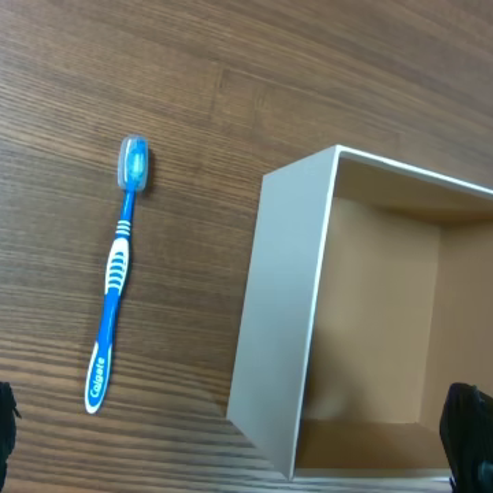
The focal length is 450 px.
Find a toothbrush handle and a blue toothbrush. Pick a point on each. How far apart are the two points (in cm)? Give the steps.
Toothbrush handle: at (118, 258), depth ≈ 29.3 cm
Blue toothbrush: at (134, 148), depth ≈ 28.9 cm
Gap in the image plane ≈ 7.2 cm
Depth gap = 29.3 − 28.9 = 0.4 cm
Distance = √(gap in the image plane² + depth gap²) = √(7.2² + 0.4²) = 7.2 cm
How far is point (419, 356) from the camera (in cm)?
38.9
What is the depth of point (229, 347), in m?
0.33
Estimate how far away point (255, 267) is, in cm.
32.6
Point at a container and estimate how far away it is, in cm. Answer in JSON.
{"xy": [401, 267], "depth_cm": 38.5}
